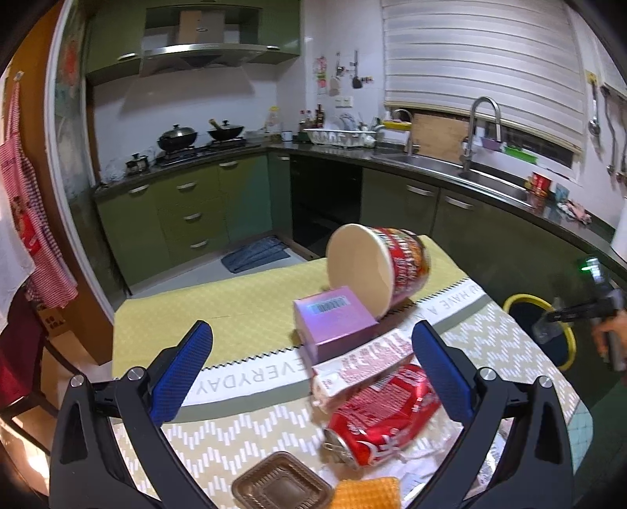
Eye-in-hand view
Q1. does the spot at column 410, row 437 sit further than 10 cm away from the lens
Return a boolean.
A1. true

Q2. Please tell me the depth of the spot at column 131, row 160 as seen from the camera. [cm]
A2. 120.4 cm

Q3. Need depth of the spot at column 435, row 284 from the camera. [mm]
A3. 391 mm

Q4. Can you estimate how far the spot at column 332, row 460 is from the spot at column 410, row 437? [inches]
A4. 3.1 in

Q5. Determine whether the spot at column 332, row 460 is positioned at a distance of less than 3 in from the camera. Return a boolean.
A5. false

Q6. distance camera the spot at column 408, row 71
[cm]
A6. 116.7 cm

